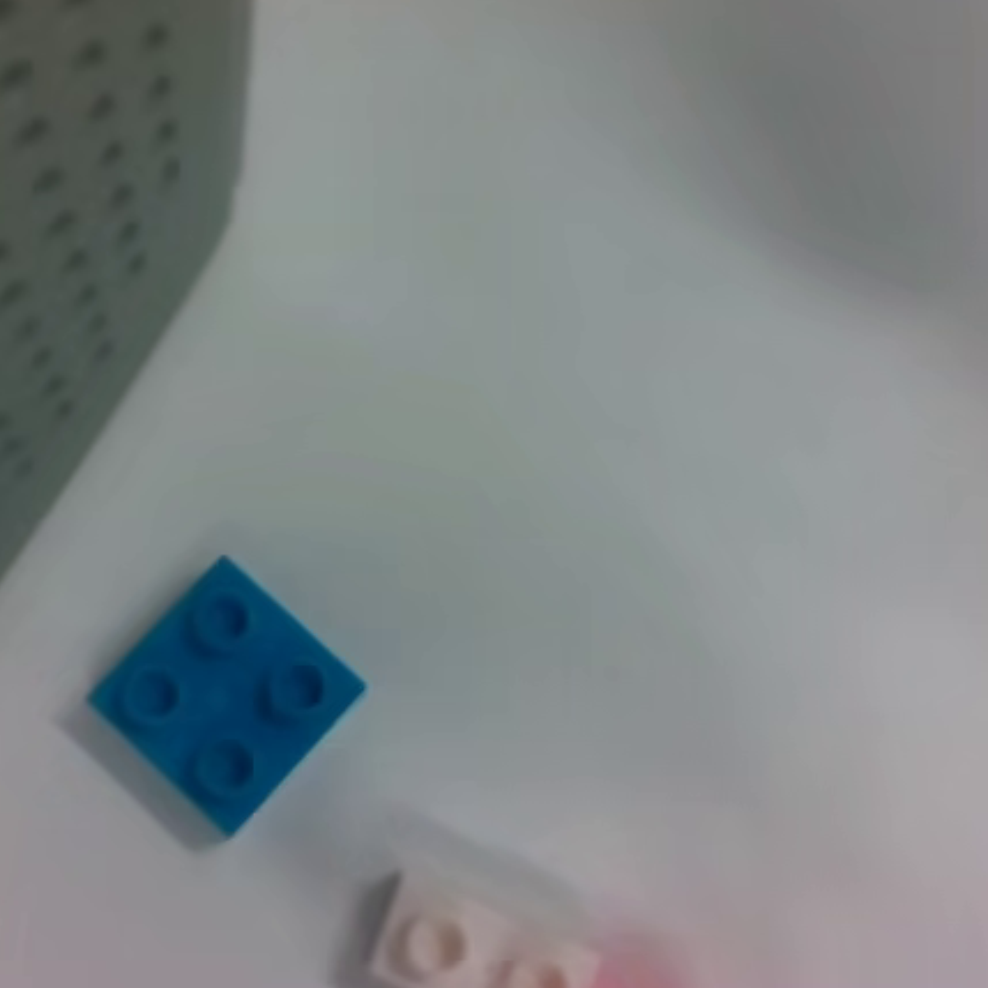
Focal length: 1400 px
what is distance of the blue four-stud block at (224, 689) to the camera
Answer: 21.6 cm
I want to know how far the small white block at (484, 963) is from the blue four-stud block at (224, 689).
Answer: 5.6 cm
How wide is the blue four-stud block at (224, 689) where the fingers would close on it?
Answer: 3.1 cm
